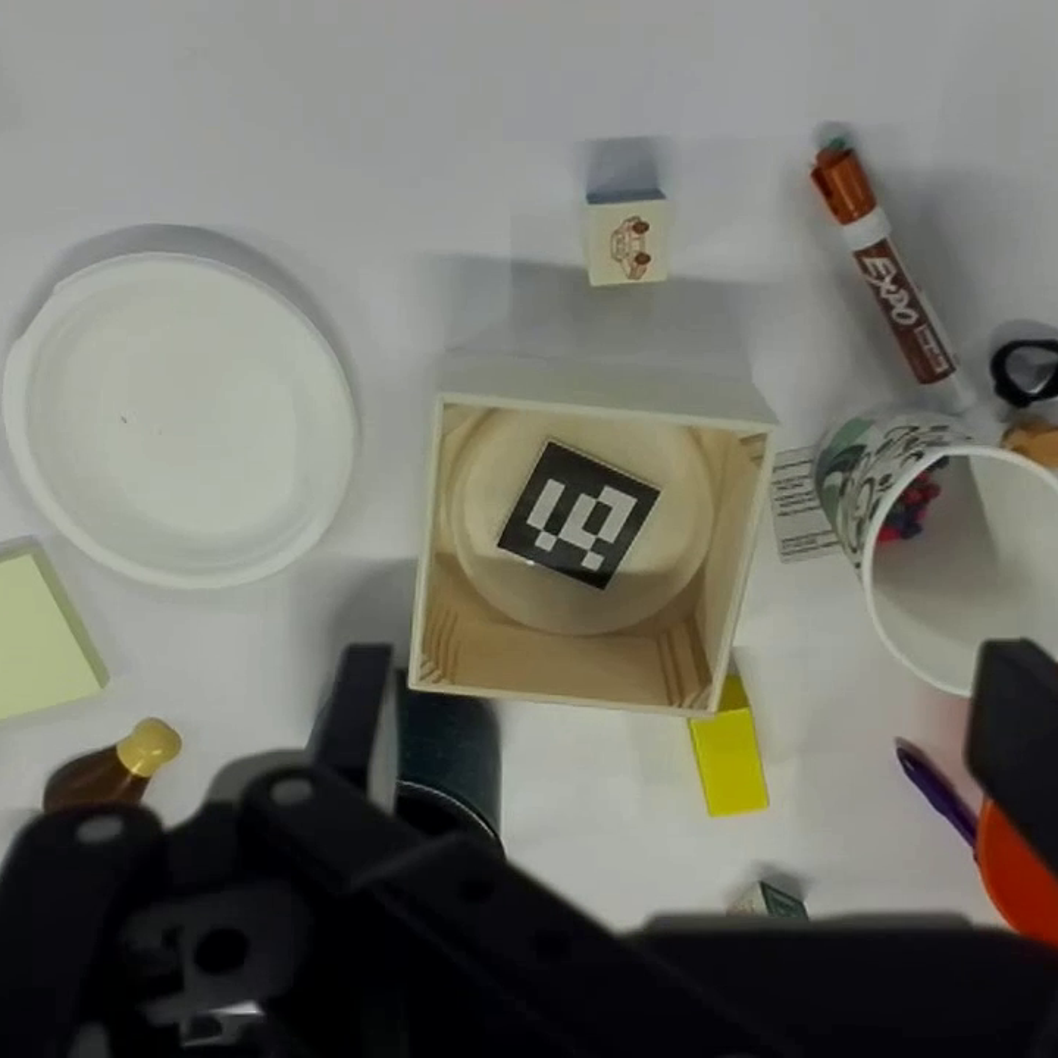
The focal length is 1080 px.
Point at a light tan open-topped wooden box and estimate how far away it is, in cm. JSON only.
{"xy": [645, 663], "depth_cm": 49.2}
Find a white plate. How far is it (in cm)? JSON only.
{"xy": [175, 387], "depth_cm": 46.8}
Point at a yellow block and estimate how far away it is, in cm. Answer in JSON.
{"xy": [723, 739], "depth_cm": 51.0}
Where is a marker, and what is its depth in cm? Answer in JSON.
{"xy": [841, 181], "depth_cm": 40.8}
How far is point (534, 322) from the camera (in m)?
0.452
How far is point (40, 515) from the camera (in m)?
0.499
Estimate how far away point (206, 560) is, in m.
0.494
